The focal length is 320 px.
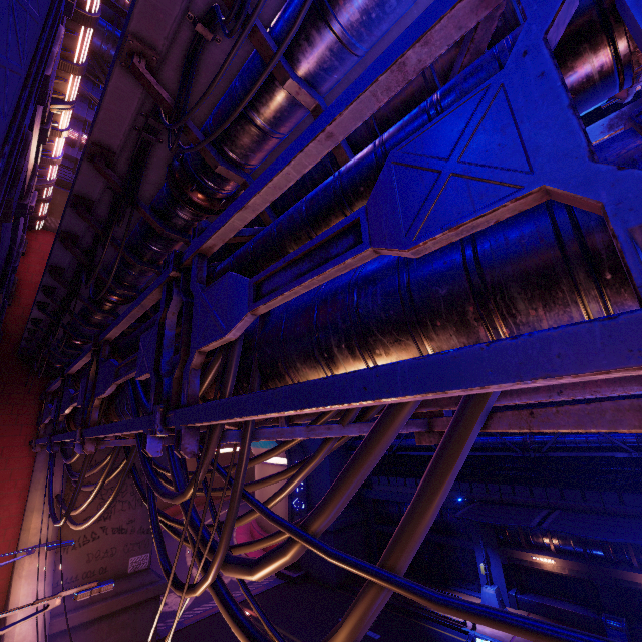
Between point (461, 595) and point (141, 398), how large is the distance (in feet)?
83.3

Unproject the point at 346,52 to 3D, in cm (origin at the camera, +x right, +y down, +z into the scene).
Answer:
(26, -272, 326)

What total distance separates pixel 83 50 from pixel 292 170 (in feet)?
41.4

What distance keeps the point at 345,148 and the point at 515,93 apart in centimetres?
243

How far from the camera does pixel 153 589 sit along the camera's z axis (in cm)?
1555

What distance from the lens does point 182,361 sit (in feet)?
13.0

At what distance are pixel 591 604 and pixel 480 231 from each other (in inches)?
1008

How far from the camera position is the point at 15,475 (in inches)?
601

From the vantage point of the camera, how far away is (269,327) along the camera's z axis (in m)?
3.55

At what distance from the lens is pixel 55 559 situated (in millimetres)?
14023

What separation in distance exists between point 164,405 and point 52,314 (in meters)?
11.0

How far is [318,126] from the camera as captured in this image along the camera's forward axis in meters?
2.66

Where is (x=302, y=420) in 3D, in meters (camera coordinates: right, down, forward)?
(-0.29, 1.54, 4.94)

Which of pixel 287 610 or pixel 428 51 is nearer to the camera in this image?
pixel 428 51

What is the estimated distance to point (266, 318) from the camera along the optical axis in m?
3.69

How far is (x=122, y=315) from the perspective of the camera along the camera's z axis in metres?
6.47

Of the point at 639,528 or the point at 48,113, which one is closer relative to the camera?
the point at 48,113

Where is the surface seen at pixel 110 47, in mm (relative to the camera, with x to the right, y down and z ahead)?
(-18444, -23990, 28172)

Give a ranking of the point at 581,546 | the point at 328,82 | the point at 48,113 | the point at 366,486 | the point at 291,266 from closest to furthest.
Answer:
1. the point at 291,266
2. the point at 328,82
3. the point at 48,113
4. the point at 581,546
5. the point at 366,486

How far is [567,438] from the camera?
17.6 metres

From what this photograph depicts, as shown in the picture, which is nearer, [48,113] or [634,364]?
[634,364]

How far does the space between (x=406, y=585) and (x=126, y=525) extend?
19.3 metres

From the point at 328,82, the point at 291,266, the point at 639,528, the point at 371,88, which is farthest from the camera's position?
the point at 639,528
